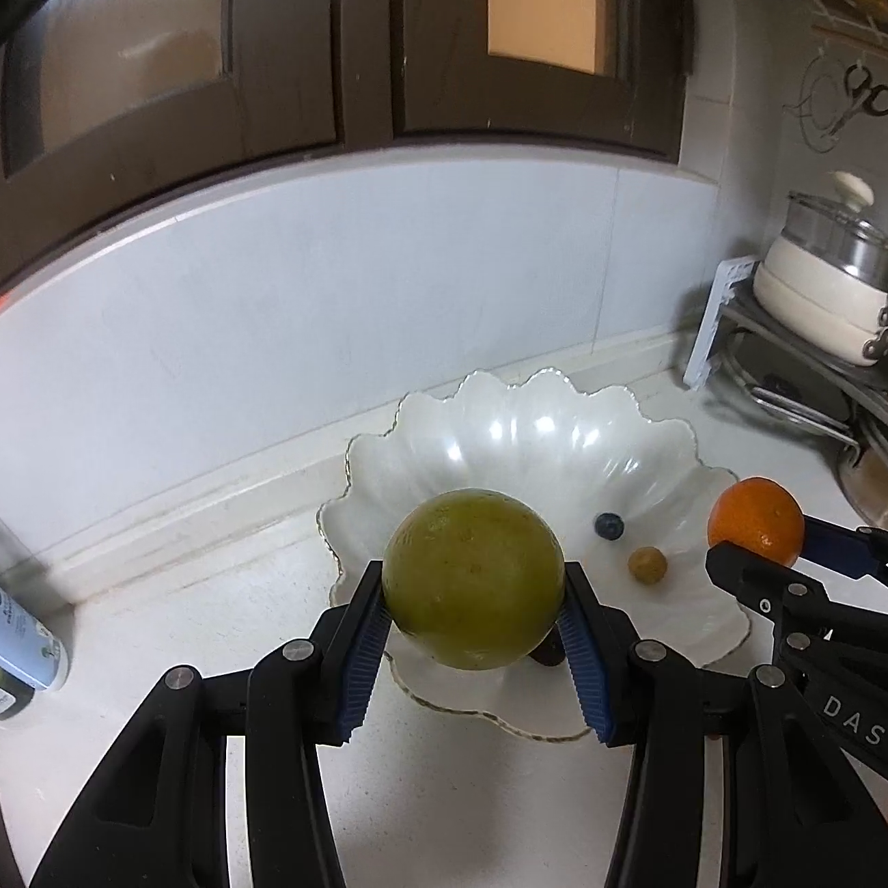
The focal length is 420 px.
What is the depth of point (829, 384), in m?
0.393
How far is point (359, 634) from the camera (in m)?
0.081
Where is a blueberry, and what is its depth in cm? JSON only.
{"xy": [608, 525], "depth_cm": 30.1}
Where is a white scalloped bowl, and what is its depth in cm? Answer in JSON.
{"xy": [571, 454], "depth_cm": 35.2}
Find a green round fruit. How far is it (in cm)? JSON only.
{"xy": [472, 565], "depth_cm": 8.7}
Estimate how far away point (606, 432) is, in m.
0.343
